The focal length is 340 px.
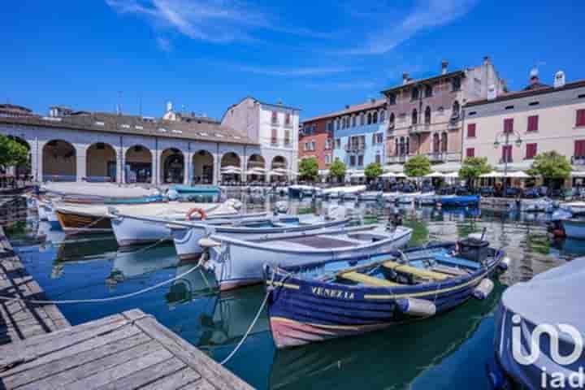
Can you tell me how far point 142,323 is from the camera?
3.75 meters

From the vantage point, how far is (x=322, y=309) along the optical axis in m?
5.43

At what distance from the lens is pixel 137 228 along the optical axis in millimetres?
12516

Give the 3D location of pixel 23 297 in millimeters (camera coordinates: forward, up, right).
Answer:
(6141, -1842, -4828)

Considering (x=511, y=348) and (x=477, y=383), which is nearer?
(x=511, y=348)

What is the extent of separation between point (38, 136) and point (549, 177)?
44.5m

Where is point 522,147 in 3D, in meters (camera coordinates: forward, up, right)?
(33.38, 4.63, 22.36)

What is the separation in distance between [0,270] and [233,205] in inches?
443

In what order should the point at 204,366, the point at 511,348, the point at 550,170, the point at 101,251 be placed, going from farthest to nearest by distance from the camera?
the point at 550,170
the point at 101,251
the point at 511,348
the point at 204,366

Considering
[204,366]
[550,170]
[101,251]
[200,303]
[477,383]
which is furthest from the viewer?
[550,170]

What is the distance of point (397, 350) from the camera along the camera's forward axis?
573 cm

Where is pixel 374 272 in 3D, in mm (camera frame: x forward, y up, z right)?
(7371, -1670, 1757)

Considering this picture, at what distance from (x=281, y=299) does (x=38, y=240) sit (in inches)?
504

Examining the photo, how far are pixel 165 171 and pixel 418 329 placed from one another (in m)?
41.1

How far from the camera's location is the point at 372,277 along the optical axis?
6.57m

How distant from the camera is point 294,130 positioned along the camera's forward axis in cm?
4994

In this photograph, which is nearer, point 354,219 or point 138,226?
point 138,226

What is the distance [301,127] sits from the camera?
62.2 metres

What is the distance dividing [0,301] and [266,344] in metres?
4.64

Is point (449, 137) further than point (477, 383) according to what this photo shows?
Yes

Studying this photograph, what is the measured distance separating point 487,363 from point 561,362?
2.48 meters

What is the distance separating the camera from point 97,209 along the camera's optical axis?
50.2ft

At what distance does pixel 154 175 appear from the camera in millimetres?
37812
